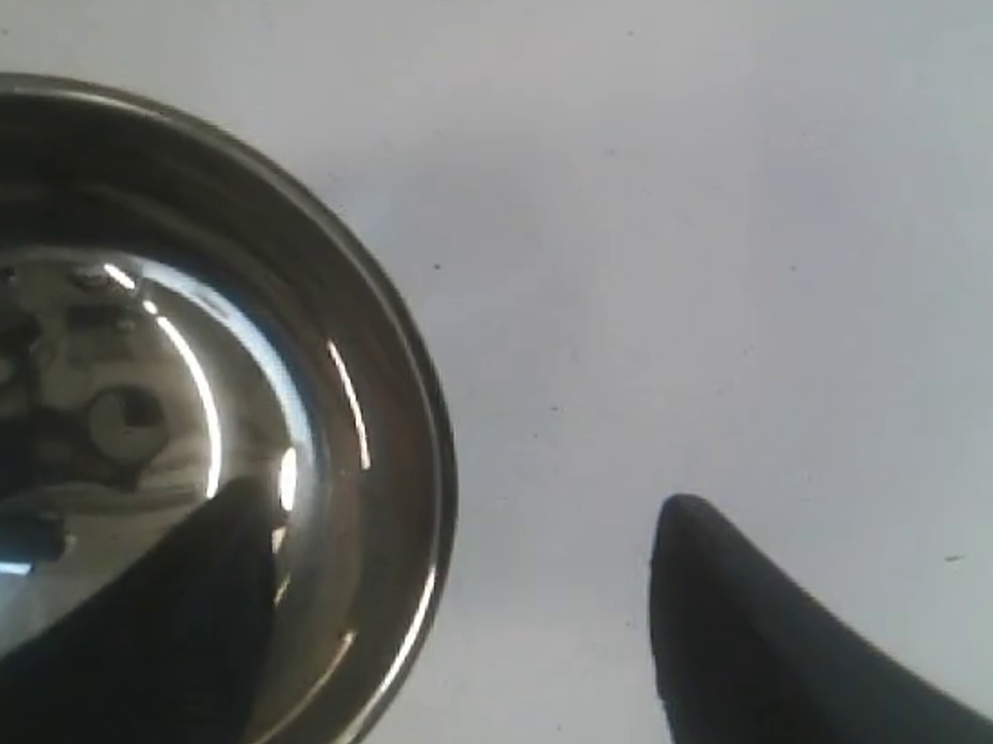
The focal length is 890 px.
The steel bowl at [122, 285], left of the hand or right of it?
left
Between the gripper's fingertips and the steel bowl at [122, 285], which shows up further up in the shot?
the steel bowl at [122, 285]
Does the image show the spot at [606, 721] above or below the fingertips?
below
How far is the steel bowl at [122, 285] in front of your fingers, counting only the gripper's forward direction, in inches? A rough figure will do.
2
